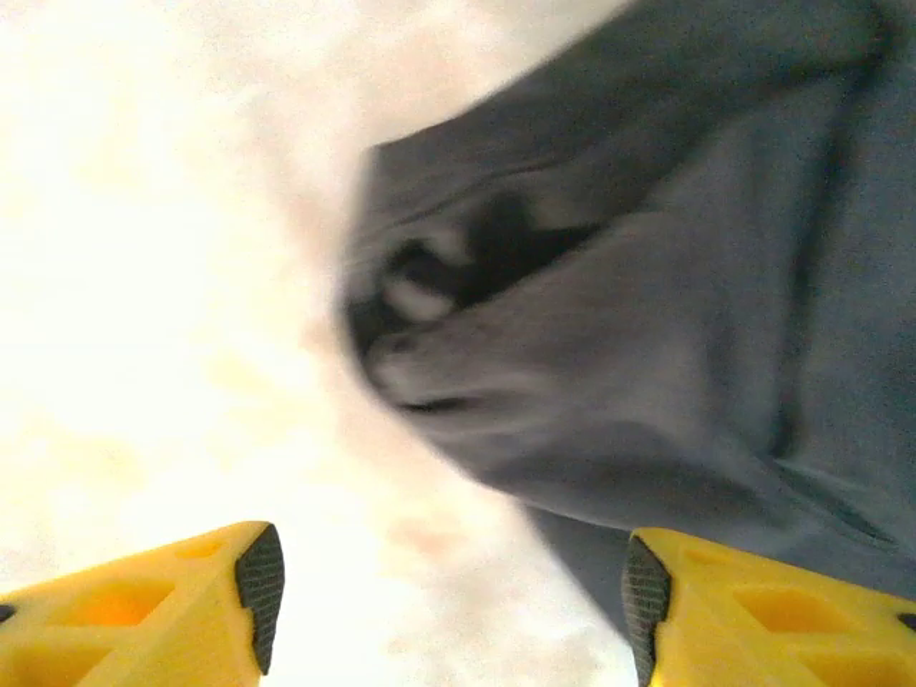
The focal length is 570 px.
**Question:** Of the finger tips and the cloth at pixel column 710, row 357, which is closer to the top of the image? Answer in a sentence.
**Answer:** The cloth at pixel column 710, row 357 is nearer the top of the image than the finger tips.

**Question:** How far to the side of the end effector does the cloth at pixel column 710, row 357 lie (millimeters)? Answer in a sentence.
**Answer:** The arm's lateral step to align the jaws with the cloth at pixel column 710, row 357 is 74 mm right.

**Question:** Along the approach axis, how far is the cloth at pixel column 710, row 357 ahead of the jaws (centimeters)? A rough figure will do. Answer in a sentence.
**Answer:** The forward distance from the fingertips along the gripper's pointing direction to the cloth at pixel column 710, row 357 is 8 cm.

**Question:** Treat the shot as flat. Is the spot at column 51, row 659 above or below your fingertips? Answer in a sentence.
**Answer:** In the shot, the spot at column 51, row 659 is below the fingertips.

